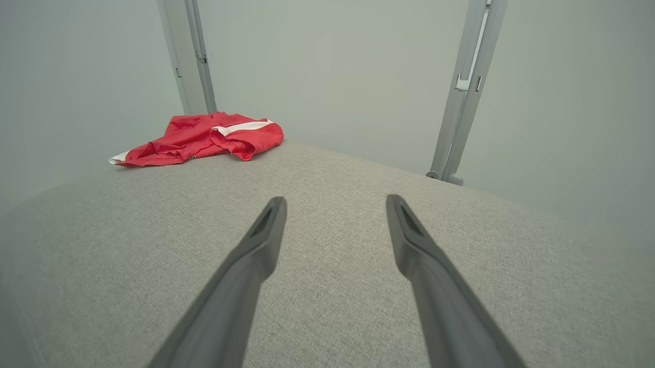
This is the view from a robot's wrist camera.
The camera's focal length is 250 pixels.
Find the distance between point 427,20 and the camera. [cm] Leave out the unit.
59.3
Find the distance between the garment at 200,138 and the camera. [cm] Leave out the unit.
53.1
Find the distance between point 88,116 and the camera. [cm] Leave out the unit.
79.5
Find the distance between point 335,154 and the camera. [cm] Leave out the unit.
50.3
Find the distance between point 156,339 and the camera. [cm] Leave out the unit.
20.0
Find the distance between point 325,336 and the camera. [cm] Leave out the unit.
19.4
